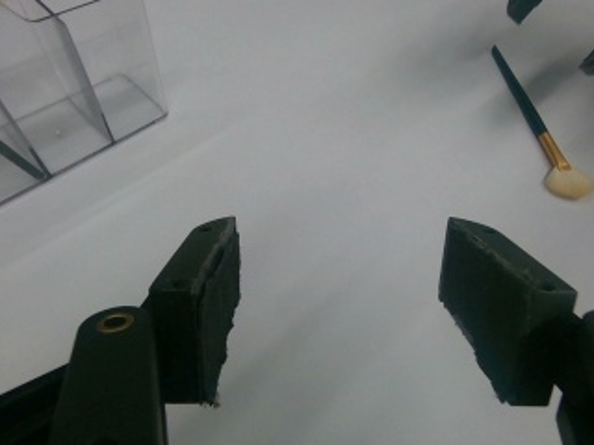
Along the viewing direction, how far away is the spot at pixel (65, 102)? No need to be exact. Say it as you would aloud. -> eight inches
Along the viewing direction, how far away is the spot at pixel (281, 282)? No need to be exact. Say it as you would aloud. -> nine inches
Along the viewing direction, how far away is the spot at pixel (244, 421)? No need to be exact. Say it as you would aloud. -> seven inches
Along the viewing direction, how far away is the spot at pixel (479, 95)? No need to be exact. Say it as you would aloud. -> twelve inches
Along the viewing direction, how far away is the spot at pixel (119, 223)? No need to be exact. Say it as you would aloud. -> nine inches
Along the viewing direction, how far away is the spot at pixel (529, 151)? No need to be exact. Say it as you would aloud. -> eleven inches
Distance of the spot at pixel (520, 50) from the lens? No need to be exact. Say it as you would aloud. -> fourteen inches
